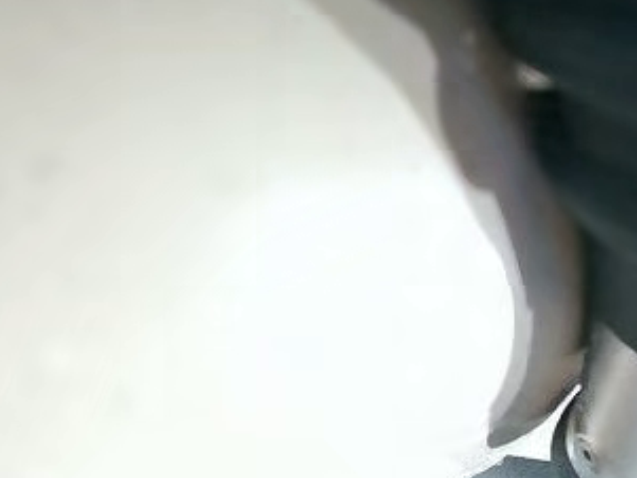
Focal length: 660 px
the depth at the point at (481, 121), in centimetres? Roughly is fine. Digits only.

10

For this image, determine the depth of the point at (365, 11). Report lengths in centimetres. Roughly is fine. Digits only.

8

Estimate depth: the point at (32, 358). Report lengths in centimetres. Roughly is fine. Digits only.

9

